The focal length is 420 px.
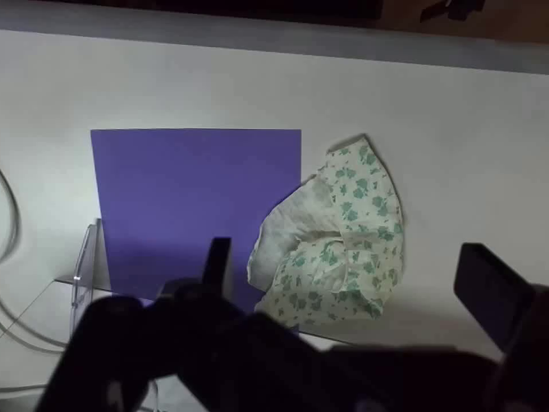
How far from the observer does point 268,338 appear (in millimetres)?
90

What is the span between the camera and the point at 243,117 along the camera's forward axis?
511 mm

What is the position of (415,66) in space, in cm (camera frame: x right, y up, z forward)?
(16.6, 16.5, 49.8)

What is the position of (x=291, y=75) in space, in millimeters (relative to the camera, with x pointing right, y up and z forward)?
(20, 154, 498)

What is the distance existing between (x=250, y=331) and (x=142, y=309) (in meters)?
0.036

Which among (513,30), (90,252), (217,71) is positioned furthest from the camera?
(513,30)

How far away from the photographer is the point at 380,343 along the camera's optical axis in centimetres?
61.0

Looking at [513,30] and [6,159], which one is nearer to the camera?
[6,159]

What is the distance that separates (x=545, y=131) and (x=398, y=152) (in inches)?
7.09

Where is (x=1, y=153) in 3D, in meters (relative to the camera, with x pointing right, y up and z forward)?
(-0.340, 0.065, 0.518)

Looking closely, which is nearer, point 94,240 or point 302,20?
point 302,20

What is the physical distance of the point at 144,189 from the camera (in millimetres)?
535

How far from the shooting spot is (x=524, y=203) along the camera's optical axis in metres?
0.551

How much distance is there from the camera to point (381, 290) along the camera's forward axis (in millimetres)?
523

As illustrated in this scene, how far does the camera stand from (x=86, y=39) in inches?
18.93

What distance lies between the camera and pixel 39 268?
0.564 metres

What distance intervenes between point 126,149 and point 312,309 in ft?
1.049

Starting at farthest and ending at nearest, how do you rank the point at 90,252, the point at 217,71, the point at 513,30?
1. the point at 513,30
2. the point at 90,252
3. the point at 217,71

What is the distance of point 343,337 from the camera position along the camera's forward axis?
0.605 m

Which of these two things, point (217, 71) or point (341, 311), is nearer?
point (217, 71)

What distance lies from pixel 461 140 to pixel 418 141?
0.053 meters

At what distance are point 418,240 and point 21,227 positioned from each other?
1.726 ft

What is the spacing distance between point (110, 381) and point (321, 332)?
1.792ft
